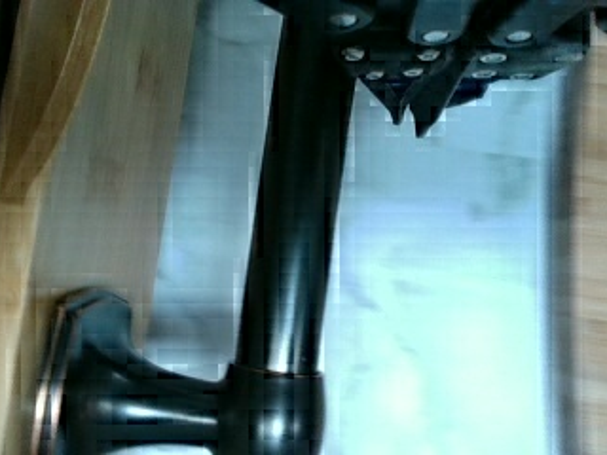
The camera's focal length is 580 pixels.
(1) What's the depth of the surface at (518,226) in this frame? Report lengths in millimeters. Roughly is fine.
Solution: 233 millimeters or so.
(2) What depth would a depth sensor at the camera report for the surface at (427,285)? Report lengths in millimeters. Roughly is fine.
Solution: The depth is 233 millimeters.
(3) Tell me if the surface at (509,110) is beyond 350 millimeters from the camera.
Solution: No.
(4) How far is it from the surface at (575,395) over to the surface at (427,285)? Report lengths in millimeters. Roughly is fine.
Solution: approx 69 millimeters
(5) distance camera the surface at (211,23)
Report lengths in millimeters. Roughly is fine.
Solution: It's 242 millimeters away.
